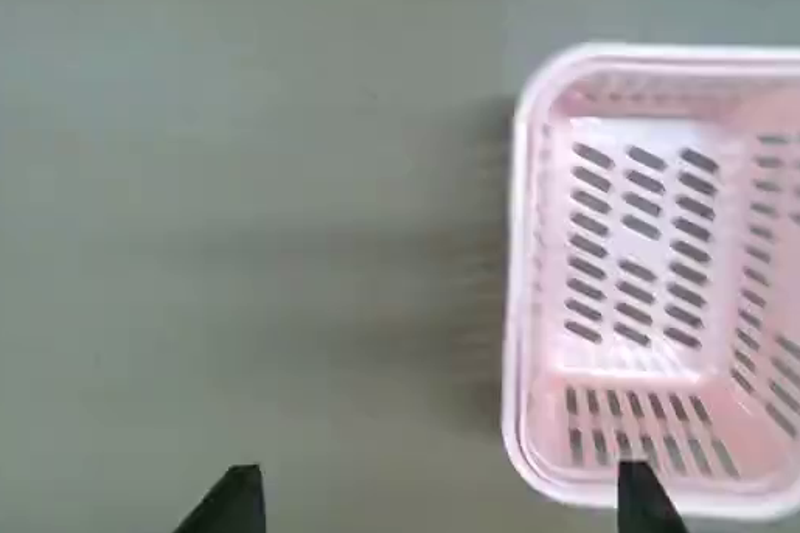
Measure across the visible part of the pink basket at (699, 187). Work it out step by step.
Actual size ~ 27.3 cm
Edge pixels: (686, 512), (705, 48)
Size in the image = sqrt((705 - 686)**2 + (512 - 48)**2) = 464 px
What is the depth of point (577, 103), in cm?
45.5
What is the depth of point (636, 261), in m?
0.492
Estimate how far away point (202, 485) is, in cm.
57.2
